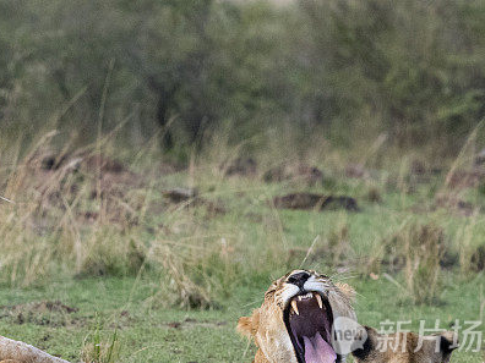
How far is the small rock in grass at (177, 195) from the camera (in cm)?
2856.2
